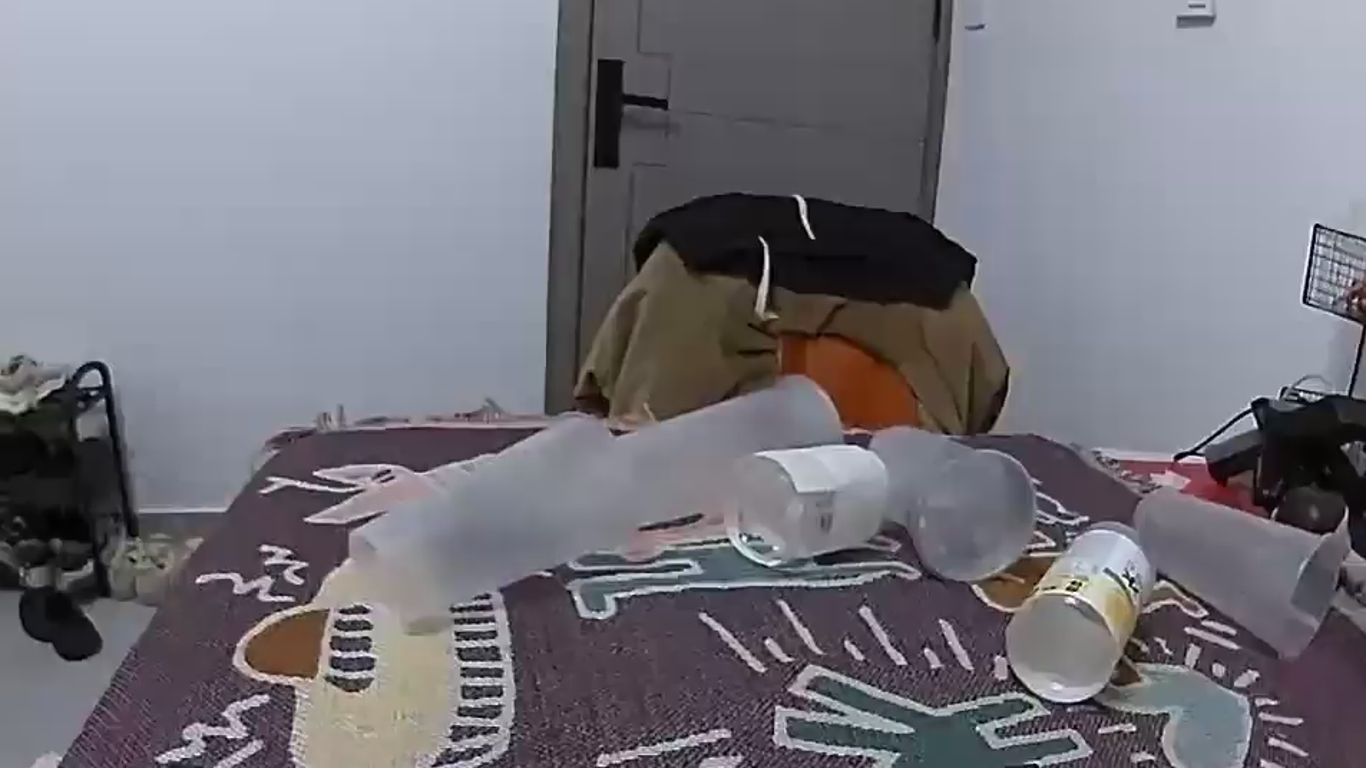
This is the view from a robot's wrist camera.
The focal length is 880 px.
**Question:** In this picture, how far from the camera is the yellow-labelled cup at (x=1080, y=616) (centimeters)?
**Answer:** 38.8

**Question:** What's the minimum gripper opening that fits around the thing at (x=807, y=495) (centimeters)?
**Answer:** 6.6

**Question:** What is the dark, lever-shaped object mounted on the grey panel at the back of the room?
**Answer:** It is a door handle.

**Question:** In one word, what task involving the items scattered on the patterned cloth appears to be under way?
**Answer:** Tidying

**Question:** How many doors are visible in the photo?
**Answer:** One door

